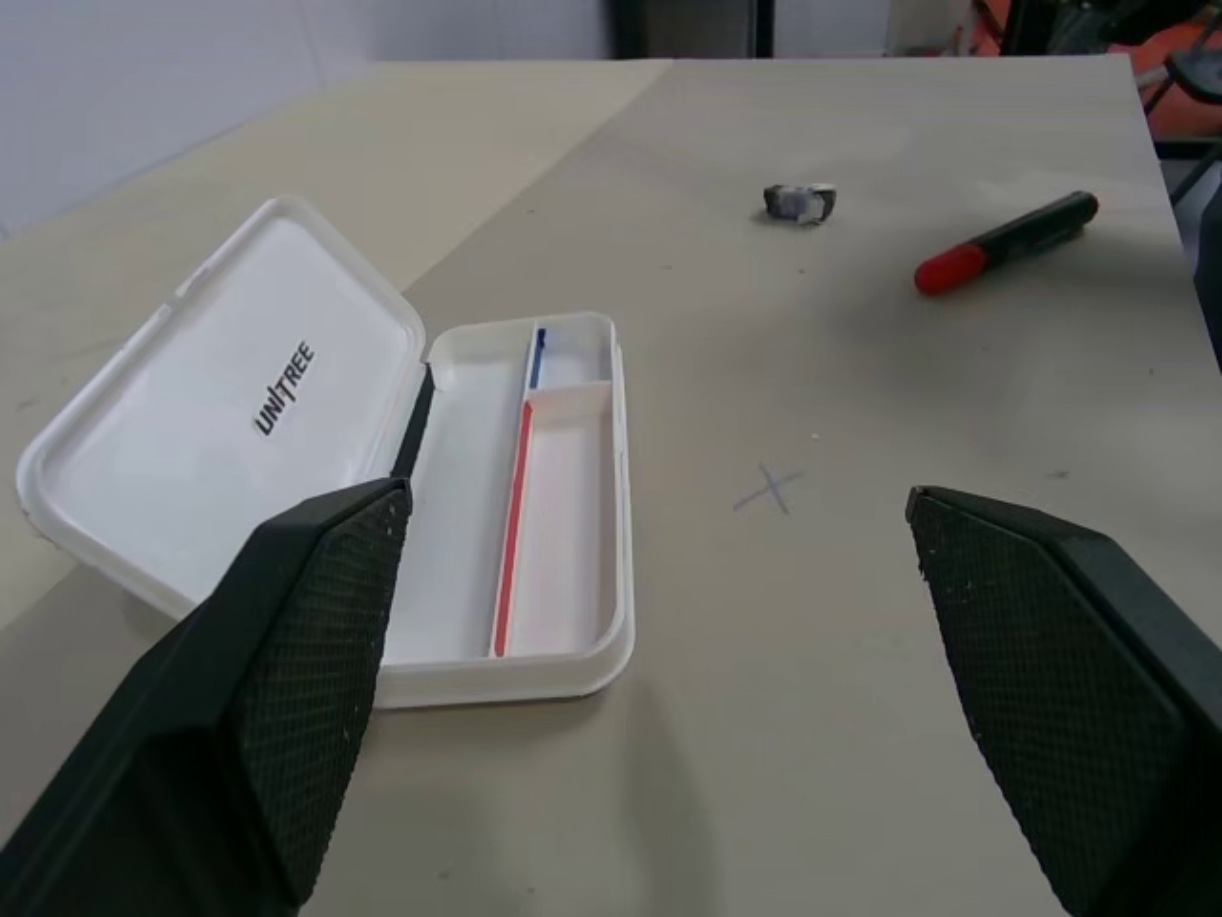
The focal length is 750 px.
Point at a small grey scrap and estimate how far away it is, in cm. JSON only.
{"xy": [804, 205], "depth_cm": 41.9}
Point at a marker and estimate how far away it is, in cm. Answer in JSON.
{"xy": [1054, 224], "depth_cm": 37.2}
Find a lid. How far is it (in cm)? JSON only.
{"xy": [260, 396], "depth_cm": 23.0}
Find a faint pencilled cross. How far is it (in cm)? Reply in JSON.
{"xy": [774, 486], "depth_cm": 26.6}
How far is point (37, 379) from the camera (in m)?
0.405
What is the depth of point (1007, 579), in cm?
8.0
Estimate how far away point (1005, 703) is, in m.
0.080
